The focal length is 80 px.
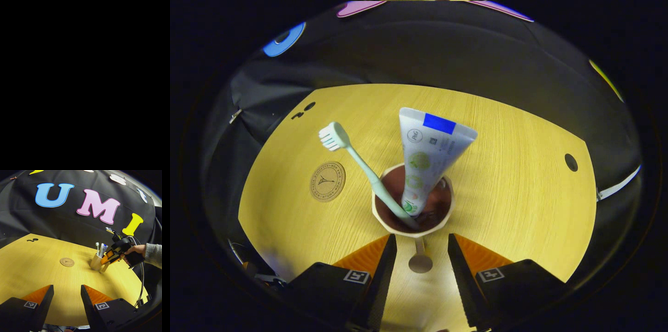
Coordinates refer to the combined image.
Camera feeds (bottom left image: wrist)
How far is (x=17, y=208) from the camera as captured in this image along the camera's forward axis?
1.302ft

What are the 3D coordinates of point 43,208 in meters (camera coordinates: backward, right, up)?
(-0.489, -0.304, 0.425)

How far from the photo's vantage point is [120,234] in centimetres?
70.0

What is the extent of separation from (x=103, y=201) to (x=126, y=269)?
725mm

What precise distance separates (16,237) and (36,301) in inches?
32.09

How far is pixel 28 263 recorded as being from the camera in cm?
30.5

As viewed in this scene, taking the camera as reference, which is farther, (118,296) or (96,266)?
(96,266)

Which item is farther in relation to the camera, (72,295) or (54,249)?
(54,249)

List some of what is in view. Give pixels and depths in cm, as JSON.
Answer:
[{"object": "cup", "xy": [95, 262], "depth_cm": 43.4}]

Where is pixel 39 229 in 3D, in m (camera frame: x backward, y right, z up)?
(-0.647, -0.415, 0.254)

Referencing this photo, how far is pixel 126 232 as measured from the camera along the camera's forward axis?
26.64 inches

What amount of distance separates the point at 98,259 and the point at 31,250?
1.408 ft

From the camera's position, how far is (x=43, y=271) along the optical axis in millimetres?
306

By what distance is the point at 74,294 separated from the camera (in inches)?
9.83

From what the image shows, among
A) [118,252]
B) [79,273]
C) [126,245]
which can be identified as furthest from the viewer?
[79,273]

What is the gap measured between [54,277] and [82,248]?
0.474 metres

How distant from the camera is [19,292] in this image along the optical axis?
154 millimetres

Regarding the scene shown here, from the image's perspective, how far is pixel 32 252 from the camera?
1.339ft
